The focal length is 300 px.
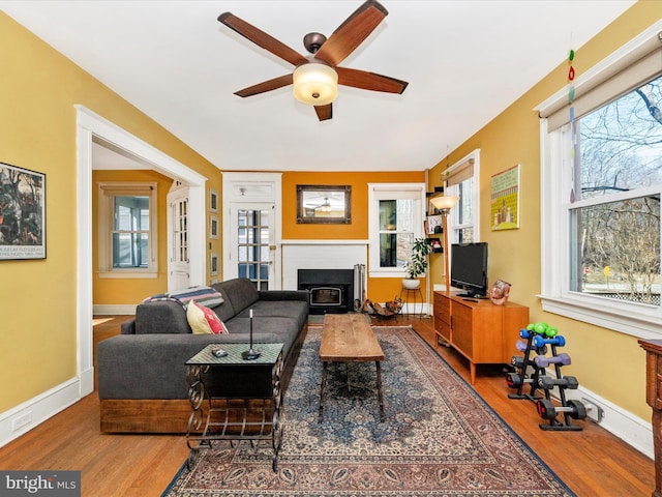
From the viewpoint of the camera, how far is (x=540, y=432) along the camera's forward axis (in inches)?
74.4

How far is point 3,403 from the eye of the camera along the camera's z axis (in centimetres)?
180

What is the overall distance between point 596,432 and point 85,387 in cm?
366

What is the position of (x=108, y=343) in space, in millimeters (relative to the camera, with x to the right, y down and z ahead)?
(-1379, 585, 1842)

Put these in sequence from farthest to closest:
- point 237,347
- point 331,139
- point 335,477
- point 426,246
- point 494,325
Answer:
point 426,246
point 331,139
point 494,325
point 237,347
point 335,477

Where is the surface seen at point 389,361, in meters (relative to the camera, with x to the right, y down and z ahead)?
(0.60, 1.16, 3.04)

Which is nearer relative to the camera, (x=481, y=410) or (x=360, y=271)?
(x=481, y=410)

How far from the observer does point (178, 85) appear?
2.58 m

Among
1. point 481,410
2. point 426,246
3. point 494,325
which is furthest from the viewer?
point 426,246

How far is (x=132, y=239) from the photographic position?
5453 mm

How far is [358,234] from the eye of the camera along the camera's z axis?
5422 mm

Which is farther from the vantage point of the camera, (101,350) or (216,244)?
(216,244)

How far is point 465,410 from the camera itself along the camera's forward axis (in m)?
2.14

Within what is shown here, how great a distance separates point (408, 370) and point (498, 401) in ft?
2.55

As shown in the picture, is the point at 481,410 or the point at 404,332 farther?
the point at 404,332

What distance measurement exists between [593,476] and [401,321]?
329 cm

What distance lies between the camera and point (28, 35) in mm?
1951

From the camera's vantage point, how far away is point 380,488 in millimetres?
1448

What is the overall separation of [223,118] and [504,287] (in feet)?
10.7

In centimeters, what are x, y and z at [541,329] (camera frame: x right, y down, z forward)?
(148, 57, 210)

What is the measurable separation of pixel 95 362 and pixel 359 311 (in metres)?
3.61

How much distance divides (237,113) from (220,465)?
3.01m

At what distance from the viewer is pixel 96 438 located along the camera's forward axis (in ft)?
6.02
